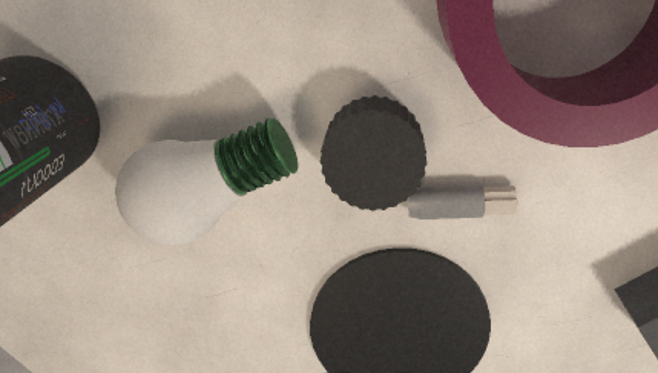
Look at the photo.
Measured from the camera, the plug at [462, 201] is two hundred seventy millimetres away.
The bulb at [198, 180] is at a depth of two hundred forty-nine millimetres.
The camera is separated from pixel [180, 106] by two hundred seventy-eight millimetres.
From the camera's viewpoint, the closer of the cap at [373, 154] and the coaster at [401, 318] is the cap.
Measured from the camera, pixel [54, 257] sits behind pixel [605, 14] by sixty-eight millimetres.
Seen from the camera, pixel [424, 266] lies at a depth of two hundred ninety-three millimetres.
